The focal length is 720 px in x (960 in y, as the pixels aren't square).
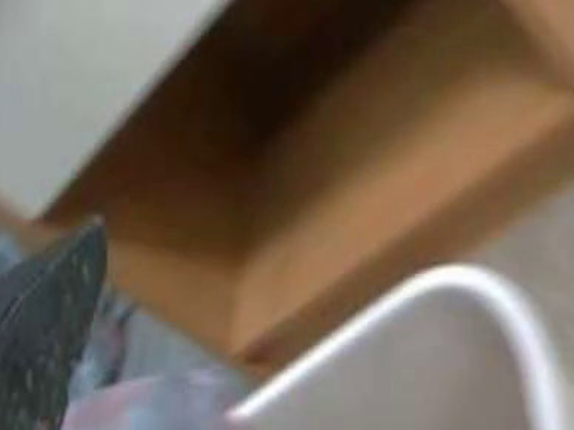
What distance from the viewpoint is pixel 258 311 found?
0.70m

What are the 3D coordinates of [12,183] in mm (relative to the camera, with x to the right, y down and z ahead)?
(-207, -19, 574)

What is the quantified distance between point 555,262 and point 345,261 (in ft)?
0.58

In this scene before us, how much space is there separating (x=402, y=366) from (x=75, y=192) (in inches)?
17.13

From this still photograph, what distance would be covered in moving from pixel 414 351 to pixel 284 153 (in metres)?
0.54

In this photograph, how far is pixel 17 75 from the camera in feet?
1.67

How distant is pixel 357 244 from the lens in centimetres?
63.1

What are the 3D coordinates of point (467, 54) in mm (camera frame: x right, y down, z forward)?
(157, -104, 609)

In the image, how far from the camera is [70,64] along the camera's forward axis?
500 millimetres

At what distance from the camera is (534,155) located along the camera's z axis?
1.777ft

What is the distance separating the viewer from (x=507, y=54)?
0.57 m

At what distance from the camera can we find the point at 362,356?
0.834ft

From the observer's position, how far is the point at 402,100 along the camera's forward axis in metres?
0.65

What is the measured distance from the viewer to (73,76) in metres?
0.51

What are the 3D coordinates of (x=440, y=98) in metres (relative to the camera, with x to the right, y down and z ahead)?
(0.134, -0.075, 0.614)
